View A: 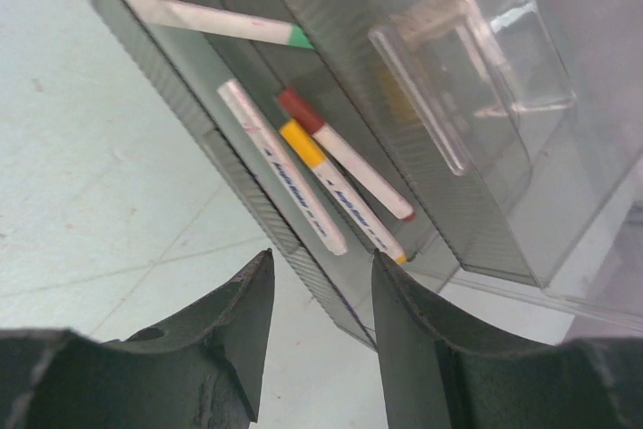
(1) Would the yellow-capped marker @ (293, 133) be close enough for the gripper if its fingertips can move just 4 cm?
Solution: nope
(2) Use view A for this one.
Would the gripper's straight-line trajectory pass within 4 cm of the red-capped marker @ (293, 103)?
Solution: yep
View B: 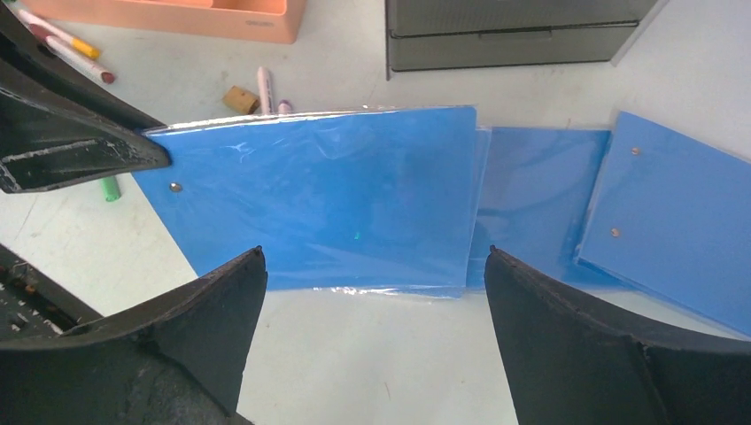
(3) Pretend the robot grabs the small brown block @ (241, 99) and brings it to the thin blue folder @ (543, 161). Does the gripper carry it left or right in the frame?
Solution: right
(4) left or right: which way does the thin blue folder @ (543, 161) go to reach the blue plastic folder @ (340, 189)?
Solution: left
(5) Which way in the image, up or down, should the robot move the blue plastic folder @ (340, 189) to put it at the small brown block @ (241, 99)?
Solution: up
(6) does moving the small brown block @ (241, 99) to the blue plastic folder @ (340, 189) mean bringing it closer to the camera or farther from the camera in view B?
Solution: closer
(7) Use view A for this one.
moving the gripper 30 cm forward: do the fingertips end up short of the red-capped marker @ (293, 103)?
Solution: nope
